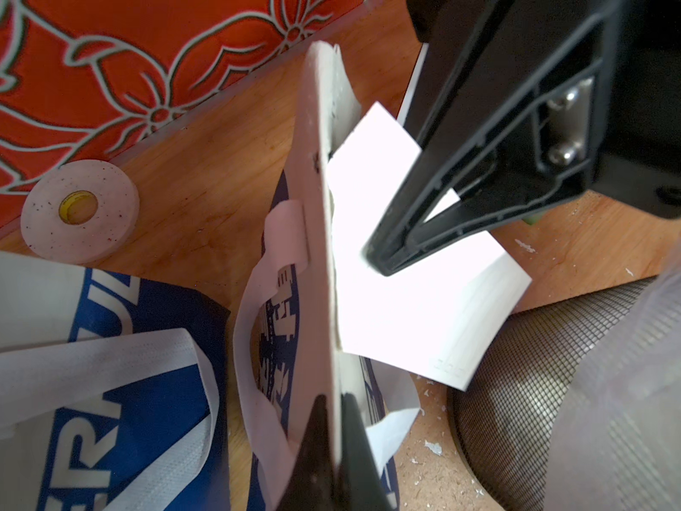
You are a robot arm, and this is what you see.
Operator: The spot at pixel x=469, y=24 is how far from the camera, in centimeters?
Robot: Around 7.9 cm
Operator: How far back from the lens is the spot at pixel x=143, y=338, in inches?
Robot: Around 6.3 in
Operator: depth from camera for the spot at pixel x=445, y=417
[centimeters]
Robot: Around 31.6 cm
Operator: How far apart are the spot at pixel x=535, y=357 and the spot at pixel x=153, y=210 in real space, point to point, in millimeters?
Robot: Around 411 mm
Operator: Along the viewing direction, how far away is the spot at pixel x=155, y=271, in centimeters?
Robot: Around 32.6 cm
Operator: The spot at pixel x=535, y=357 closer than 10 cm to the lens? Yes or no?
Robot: No
